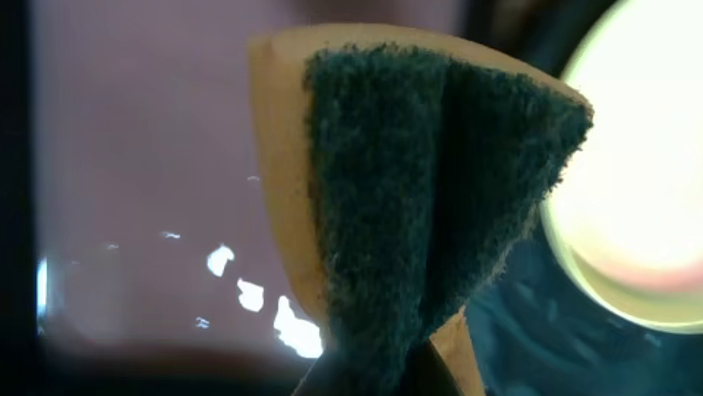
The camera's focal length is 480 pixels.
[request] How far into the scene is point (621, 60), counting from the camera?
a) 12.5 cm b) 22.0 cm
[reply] b
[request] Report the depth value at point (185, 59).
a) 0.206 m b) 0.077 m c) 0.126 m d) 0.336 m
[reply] a
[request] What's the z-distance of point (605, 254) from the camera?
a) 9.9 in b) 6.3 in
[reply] a
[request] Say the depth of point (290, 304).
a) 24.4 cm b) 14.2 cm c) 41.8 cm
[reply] a
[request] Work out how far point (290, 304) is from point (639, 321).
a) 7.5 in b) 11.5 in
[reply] a
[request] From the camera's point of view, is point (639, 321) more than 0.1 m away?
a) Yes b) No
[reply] a
